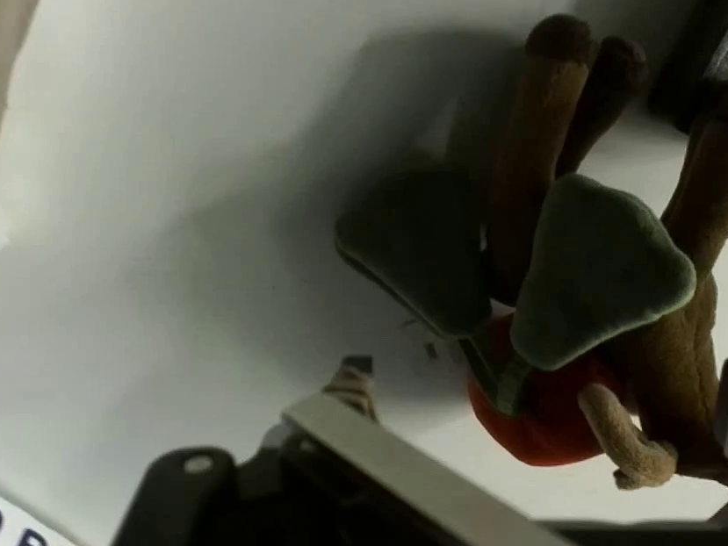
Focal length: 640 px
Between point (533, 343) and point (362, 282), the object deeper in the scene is point (362, 282).
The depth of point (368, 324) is 13.3in.
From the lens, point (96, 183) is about 11.9in away.
